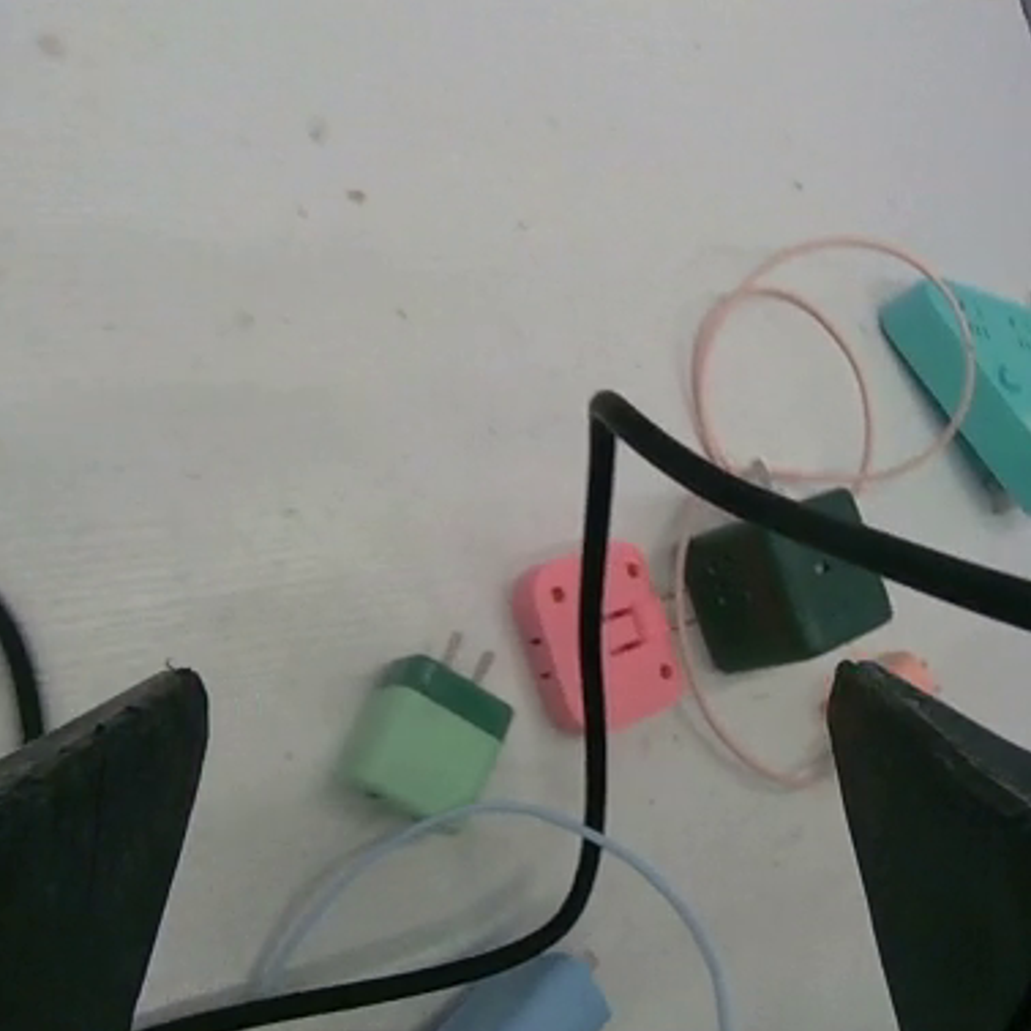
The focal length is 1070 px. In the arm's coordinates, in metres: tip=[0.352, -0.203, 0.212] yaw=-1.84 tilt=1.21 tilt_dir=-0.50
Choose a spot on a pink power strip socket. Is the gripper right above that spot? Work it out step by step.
Pink power strip socket: pixel (645, 677)
Spot straight below the gripper: (181, 765)
Offset right in the picture ≈ 0.159 m
Offset up in the picture ≈ 0.037 m
Picture right, in the arm's axes = (cos(yaw), sin(yaw)) = (cos(-1.84), sin(-1.84)) = (-0.266, -0.964)
Picture up, in the arm's axes = (-sin(yaw), cos(yaw)) = (0.964, -0.266)
Move = offset right × picture right + offset up × picture up = 0.159 × (-0.266, -0.964) + 0.037 × (0.964, -0.266) = (-0.007, -0.163) m
Target = tip + move = (0.352, -0.203) + (-0.007, -0.163) = (0.345, -0.366) m
Distance to move = √((-0.007)² + (-0.163)²) = 0.163 m
Lined up (within 0.02 m)? 0.163 ≥ 0.02, so no
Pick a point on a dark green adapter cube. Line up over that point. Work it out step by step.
Dark green adapter cube: pixel (775, 601)
Spot straight below the gripper: (181, 765)
Offset right in the picture ≈ 0.197 m
Offset up in the picture ≈ 0.065 m
Picture right, in the arm's axes = (cos(yaw), sin(yaw)) = (cos(-1.84), sin(-1.84)) = (-0.266, -0.964)
Picture up, in the arm's axes = (-sin(yaw), cos(yaw)) = (0.964, -0.266)
Move = offset right × picture right + offset up × picture up = 0.197 × (-0.266, -0.964) + 0.065 × (0.964, -0.266) = (0.010, -0.207) m
Target = tip + move = (0.352, -0.203) + (0.010, -0.207) = (0.362, -0.410) m
Distance to move = √(0.010² + (-0.207)²) = 0.207 m
Lined up already (within 0.02 m)? 0.207 ≥ 0.02, so no
